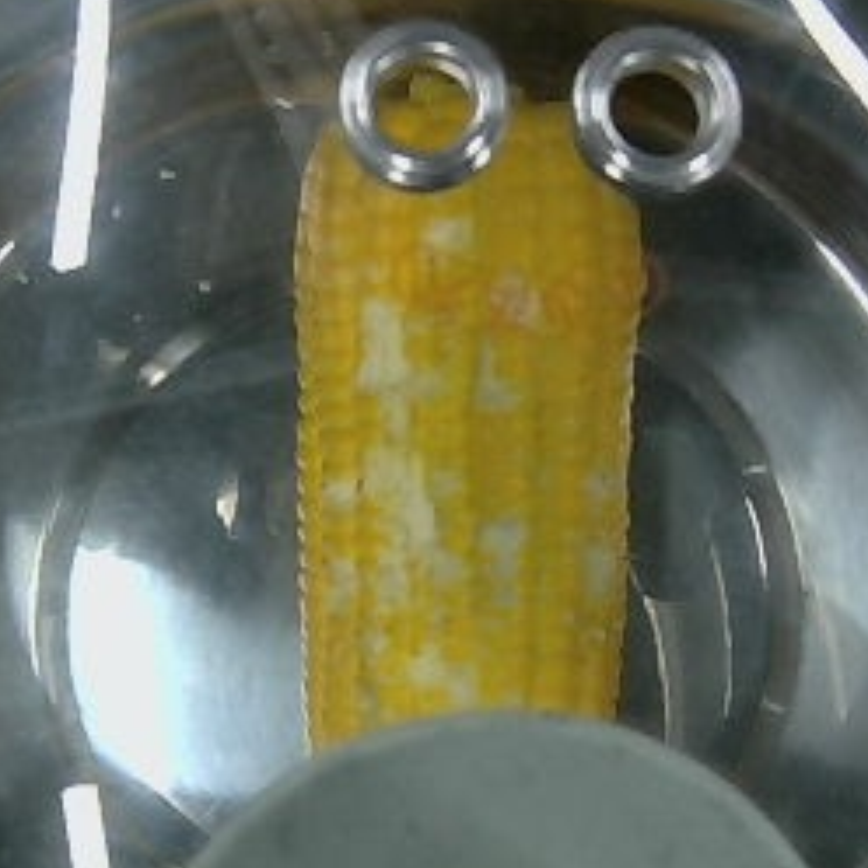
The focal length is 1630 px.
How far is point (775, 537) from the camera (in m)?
0.282
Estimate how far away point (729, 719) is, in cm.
29.1
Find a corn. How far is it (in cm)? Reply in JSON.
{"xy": [467, 316], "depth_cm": 21.8}
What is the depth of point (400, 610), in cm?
23.0
